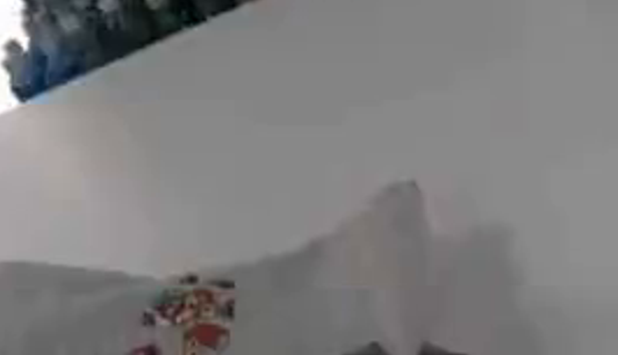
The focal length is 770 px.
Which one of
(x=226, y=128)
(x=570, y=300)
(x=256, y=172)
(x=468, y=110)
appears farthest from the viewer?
(x=226, y=128)

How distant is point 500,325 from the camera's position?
0.24 m

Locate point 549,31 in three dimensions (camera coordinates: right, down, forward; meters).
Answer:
(0.112, -0.068, 0.348)

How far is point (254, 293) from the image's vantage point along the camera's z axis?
290 millimetres

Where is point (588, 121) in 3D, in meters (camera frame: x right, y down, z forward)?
(0.110, -0.022, 0.292)

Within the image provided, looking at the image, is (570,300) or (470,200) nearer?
(570,300)

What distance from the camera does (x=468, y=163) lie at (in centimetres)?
30.6

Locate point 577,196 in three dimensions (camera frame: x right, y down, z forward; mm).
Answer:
(96, 7, 266)

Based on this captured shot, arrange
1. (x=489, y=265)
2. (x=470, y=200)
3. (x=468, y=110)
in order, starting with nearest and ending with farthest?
(x=489, y=265), (x=470, y=200), (x=468, y=110)

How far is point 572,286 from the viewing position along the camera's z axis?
0.24 metres

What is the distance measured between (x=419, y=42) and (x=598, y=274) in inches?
7.36

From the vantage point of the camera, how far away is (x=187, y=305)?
0.985 feet

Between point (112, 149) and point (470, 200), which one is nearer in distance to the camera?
point (470, 200)

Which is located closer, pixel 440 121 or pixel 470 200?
pixel 470 200

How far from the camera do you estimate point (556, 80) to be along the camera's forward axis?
320 mm

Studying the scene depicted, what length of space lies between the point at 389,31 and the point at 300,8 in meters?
0.09

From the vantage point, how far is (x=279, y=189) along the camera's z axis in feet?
1.15

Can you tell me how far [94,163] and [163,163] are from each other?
0.06m

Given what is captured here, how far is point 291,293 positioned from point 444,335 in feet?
0.20

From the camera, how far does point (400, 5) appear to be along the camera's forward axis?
43.0cm

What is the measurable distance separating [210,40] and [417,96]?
0.19 m

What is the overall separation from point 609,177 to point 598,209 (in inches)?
0.62

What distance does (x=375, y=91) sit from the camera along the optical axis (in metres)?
0.38
